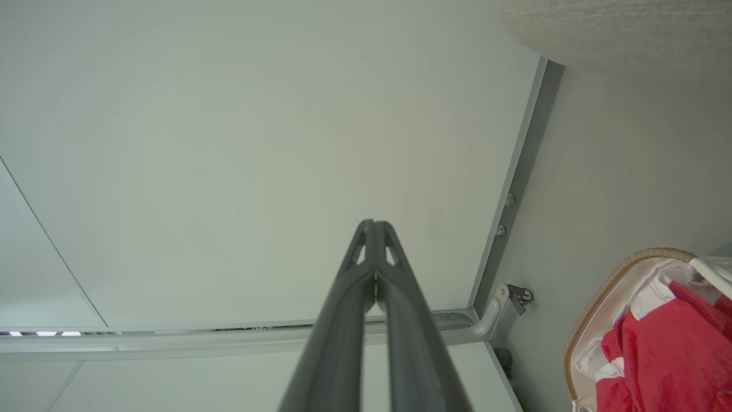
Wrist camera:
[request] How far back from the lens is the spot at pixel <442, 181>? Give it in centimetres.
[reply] about 70.3 centimeters
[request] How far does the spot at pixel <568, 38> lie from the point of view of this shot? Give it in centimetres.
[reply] about 22.2 centimeters
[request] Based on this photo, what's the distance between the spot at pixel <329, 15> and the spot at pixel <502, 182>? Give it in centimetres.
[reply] about 55.2 centimeters
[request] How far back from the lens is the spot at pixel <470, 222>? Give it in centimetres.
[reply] about 77.1 centimeters
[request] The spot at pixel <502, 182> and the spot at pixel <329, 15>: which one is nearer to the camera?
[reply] the spot at pixel <329, 15>
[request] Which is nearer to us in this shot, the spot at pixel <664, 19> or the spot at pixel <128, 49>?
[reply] the spot at pixel <664, 19>
